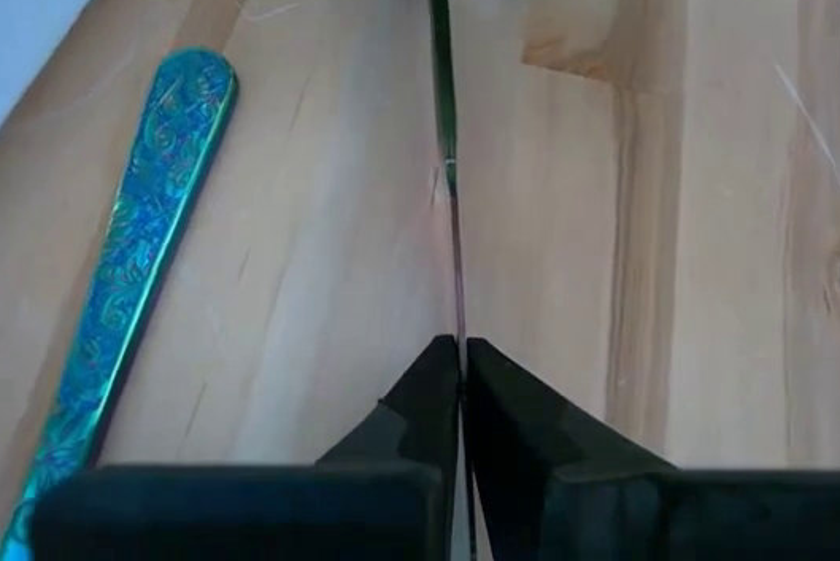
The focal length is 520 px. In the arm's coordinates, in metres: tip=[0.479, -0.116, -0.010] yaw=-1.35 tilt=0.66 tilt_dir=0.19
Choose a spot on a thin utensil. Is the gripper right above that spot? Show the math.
Thin utensil: pixel (450, 169)
Where the gripper would land: (466, 364)
Error right in the picture ≈ -0.003 m
Error up in the picture ≈ 0.047 m
Picture right, in the arm's axes = (cos(yaw), sin(yaw)) = (cos(-1.35), sin(-1.35)) = (0.219, -0.976)
Picture up, in the arm's axes = (-sin(yaw), cos(yaw)) = (0.976, 0.219)
Move = error right × picture right + error up × picture up = -0.003 × (0.219, -0.976) + 0.047 × (0.976, 0.219) = (0.045, 0.013) m
Goal = tip + move = (0.479, -0.116) + (0.045, 0.013) = (0.524, -0.103) m
Length of the move = √(0.045² + 0.013²) = 0.047 m
Lined up (within 0.02 m)? 0.047 ≥ 0.02, so no
